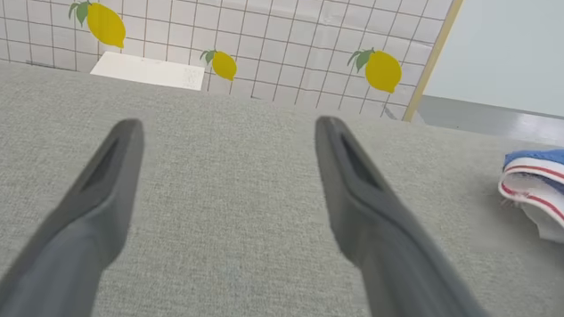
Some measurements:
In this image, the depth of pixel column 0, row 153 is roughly 26.9 centimeters.
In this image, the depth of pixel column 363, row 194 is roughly 8.5 centimeters.
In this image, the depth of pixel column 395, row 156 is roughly 37.9 centimeters.
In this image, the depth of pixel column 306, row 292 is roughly 24.3 centimeters.
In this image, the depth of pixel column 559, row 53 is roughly 116.7 centimeters.
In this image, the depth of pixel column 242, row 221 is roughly 27.1 centimeters.
